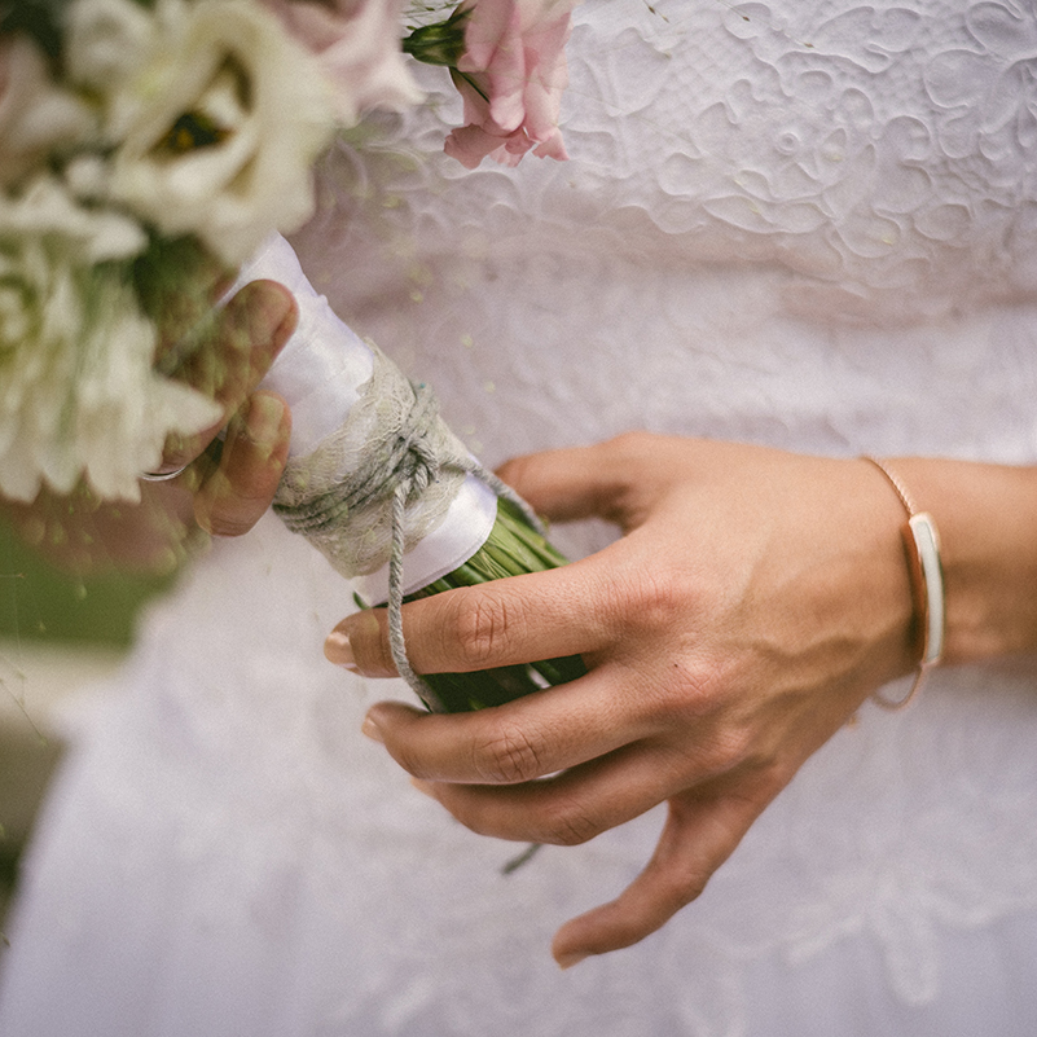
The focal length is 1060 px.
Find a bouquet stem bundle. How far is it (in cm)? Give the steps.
Location: (482, 568)
Opposite edges: (487, 707), (513, 505)
Size in pixels = √((513 − 487)² + (707 − 505)²) = 204 px
Physical size ≈ 5.0 cm
Depth = focal length × physical size / size in pixels = 1060 × 5.0 / 204 = 26.0 cm
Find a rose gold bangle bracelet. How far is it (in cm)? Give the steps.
Location: (921, 585)
Opposite edges: (879, 461), (910, 701)
Size in pixels = √((910 − 879)² + (701 − 461)²) = 242 px
Physical size ≈ 6.3 cm
Depth = focal length × physical size / size in pixels = 1060 × 6.3 / 242 = 27.6 cm
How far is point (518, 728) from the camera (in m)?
0.235
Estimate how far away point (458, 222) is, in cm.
27.5
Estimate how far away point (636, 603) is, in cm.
23.9
